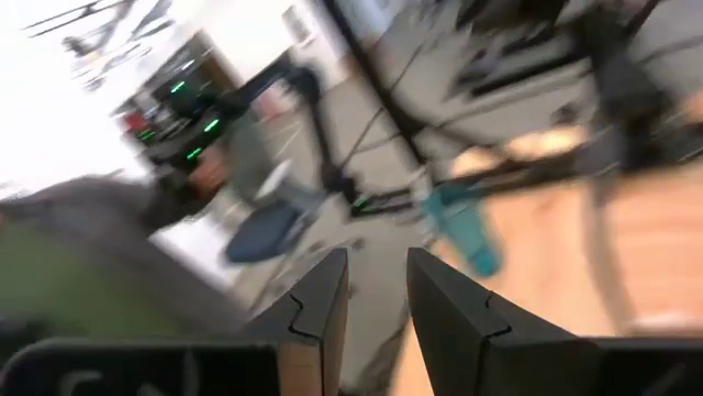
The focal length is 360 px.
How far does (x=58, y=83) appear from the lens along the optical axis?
2.468 metres

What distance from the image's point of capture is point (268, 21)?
3.778 meters

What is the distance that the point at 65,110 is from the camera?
7.950 ft

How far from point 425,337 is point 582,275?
0.529 metres

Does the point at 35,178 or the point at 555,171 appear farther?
the point at 35,178

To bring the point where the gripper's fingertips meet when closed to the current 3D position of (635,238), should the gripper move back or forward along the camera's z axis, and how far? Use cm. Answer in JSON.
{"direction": "forward", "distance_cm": 35.0}

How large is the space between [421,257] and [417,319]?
0.016 meters

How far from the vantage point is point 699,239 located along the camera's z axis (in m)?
0.414

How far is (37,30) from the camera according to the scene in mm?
2504

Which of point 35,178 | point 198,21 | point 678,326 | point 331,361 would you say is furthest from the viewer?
point 198,21

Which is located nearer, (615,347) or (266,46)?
(615,347)

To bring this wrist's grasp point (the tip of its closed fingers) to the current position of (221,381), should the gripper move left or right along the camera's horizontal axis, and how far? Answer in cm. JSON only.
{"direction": "left", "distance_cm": 2.4}

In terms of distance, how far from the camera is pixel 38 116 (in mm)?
2295

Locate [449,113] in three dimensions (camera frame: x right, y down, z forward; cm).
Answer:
(79.1, -69.3, 281.6)

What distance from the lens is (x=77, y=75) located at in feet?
8.466

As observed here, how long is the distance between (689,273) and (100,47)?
3.609m

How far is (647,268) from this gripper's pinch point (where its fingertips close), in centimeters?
47.1

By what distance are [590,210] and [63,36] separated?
11.336 feet

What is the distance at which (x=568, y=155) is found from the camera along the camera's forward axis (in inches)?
25.33

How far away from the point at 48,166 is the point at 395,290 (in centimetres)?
227.6

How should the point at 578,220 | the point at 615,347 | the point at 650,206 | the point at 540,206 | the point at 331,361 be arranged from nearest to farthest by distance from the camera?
the point at 615,347, the point at 331,361, the point at 650,206, the point at 578,220, the point at 540,206

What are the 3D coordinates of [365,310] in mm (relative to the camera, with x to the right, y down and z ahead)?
(85, 601, 1964)

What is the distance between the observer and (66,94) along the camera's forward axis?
247.3cm

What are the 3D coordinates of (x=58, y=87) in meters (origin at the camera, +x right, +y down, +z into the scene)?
(-2.024, -0.793, 2.454)

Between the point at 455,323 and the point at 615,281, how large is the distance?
1.747 ft

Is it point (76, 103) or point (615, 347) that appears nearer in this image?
point (615, 347)

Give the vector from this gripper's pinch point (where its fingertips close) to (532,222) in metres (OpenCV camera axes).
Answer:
(0.313, 0.019, 0.521)
